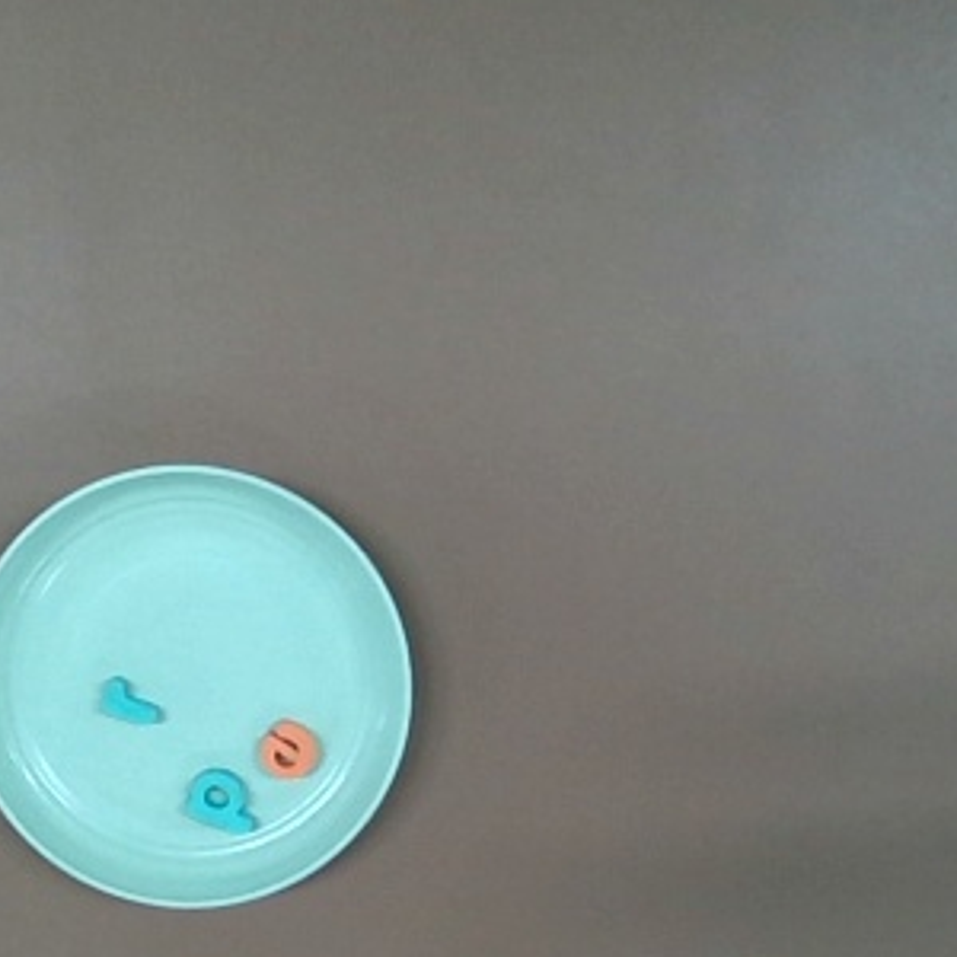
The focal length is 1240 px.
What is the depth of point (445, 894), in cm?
58.6
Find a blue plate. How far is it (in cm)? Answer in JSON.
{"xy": [186, 652], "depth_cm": 56.3}
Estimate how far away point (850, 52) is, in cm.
52.4
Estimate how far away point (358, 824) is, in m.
0.56
